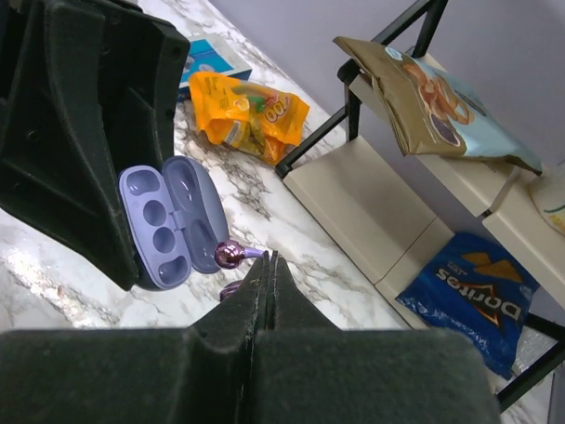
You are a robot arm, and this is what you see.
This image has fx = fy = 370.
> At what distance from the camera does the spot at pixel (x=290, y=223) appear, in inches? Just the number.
23.2
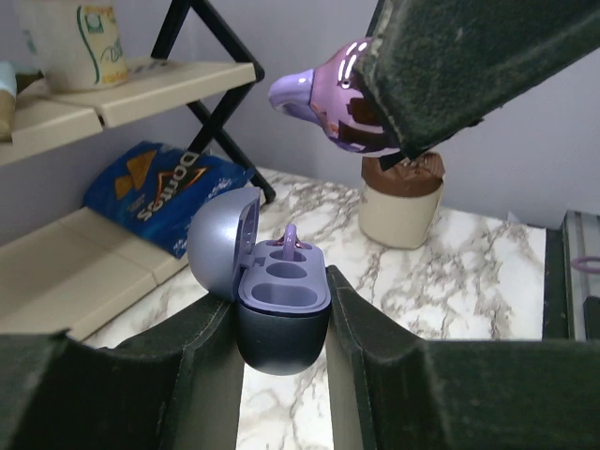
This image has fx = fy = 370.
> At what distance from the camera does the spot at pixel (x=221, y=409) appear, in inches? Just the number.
3.4
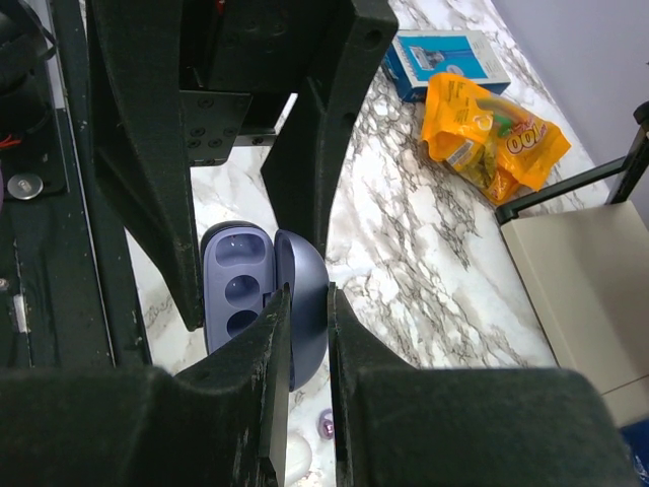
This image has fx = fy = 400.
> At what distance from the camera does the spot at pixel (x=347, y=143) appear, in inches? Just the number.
6.5
